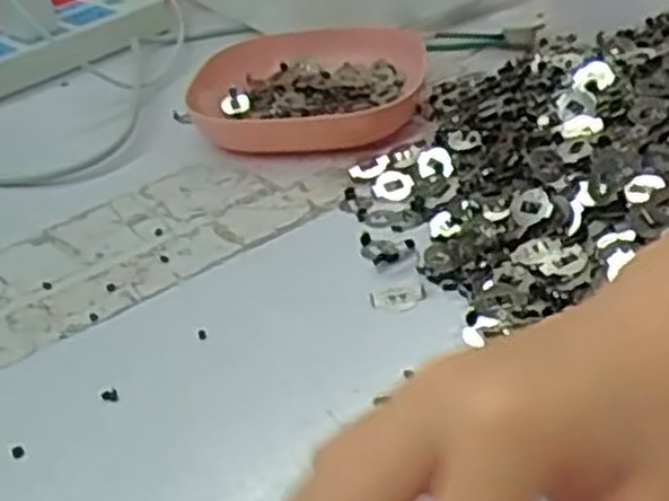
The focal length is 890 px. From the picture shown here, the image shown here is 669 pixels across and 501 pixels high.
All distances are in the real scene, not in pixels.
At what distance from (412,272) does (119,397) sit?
131mm

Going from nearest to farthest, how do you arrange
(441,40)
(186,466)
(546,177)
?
(186,466)
(546,177)
(441,40)

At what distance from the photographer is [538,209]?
36.9cm

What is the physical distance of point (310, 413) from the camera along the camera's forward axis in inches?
12.39

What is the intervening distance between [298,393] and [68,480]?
3.32 inches

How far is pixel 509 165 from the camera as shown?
402mm

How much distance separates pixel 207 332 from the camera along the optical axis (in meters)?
0.359

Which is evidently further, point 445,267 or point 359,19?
point 359,19

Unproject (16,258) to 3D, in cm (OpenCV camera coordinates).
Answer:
(-15.4, 0.4, 42.8)

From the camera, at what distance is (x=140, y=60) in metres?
0.655

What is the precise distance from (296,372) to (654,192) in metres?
0.158

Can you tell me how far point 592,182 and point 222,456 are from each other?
18.6 centimetres

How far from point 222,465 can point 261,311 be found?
83mm

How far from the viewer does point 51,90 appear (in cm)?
60.9

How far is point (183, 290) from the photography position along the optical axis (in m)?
0.389

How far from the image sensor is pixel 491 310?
34.8 cm

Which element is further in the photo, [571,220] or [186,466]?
[571,220]

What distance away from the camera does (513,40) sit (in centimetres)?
57.1

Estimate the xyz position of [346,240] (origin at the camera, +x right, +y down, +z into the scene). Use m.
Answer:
(0.006, -0.004, 0.406)

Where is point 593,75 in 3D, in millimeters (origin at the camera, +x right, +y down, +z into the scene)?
(126, -85, 434)

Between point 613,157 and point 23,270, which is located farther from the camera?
point 23,270

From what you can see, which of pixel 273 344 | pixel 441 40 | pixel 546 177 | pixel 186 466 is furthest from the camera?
pixel 441 40

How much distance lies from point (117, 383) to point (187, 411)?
1.34 inches
